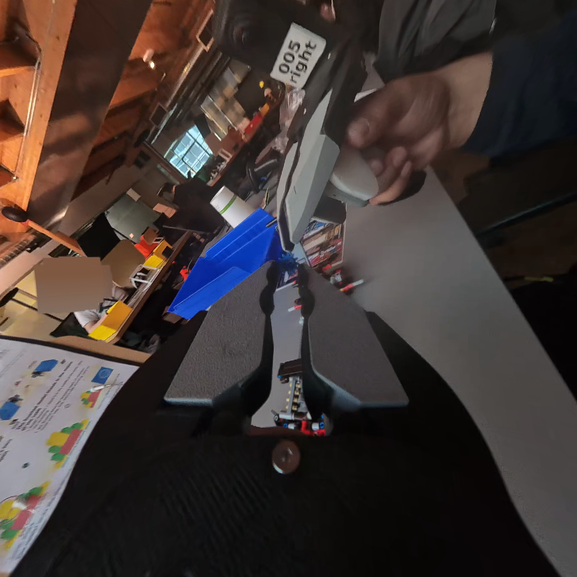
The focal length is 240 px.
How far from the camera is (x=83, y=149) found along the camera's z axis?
4.23 metres

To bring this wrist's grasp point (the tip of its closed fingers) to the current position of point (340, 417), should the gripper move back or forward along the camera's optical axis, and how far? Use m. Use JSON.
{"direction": "back", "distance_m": 0.091}

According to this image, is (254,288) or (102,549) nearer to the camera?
(102,549)

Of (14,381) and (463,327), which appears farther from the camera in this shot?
(14,381)

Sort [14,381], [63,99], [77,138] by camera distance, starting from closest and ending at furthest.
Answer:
[14,381] < [63,99] < [77,138]

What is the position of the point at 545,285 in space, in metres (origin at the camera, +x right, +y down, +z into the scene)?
(0.305, -0.004, 0.287)

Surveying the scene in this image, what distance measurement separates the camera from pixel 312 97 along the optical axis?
7.36 inches

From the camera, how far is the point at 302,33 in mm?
173

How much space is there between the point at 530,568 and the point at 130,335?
2287 millimetres

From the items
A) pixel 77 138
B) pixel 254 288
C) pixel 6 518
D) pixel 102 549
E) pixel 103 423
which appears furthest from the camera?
pixel 77 138

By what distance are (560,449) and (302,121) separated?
28.1cm

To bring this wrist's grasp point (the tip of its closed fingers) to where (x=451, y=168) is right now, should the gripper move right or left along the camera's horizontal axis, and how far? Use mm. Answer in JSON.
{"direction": "right", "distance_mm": 905}

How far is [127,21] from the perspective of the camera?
2.88m

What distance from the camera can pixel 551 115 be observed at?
0.668 ft

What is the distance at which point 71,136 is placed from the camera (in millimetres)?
4034

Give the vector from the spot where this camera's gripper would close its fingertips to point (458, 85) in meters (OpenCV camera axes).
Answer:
(0.138, -0.150, 0.044)

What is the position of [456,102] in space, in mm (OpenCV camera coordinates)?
(138, -153, 199)

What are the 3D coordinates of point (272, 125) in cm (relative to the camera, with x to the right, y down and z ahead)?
(-31.4, -323.9, 481.8)

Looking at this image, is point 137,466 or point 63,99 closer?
point 137,466

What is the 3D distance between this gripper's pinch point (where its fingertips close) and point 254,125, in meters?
5.52

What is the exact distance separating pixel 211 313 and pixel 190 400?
0.04 m

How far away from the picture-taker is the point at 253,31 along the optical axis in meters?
0.17

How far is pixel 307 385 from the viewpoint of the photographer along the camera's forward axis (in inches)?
3.02

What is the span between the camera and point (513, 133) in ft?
0.70

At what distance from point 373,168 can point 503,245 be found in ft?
3.62

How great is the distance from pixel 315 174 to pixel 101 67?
4966 millimetres

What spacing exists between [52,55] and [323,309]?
5.22 m
